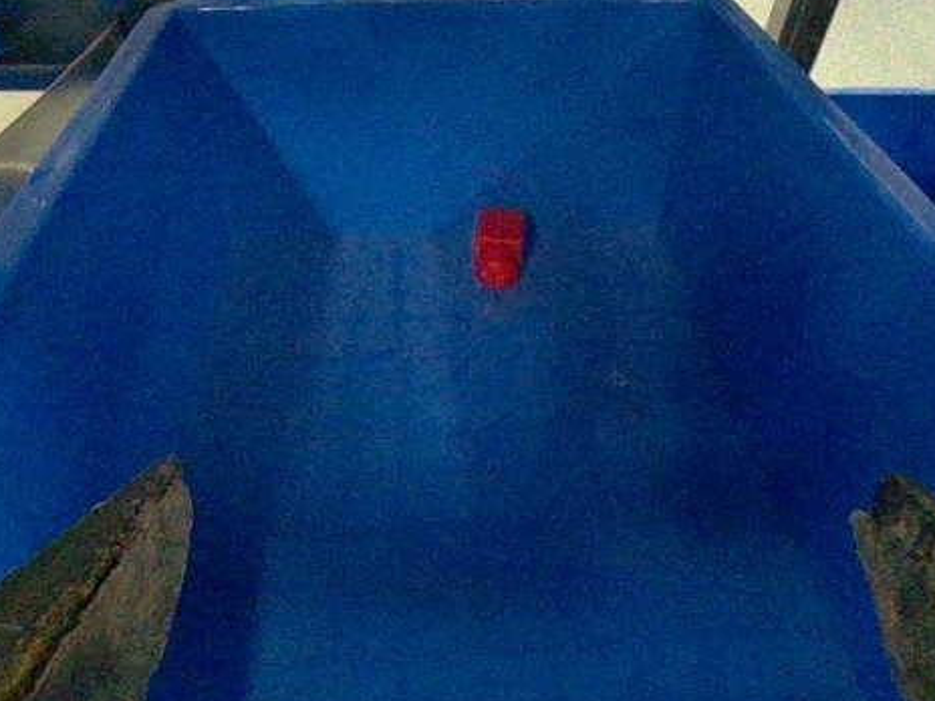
The red block lies ahead of the gripper tips, along the gripper axis, by 16.2 inches.
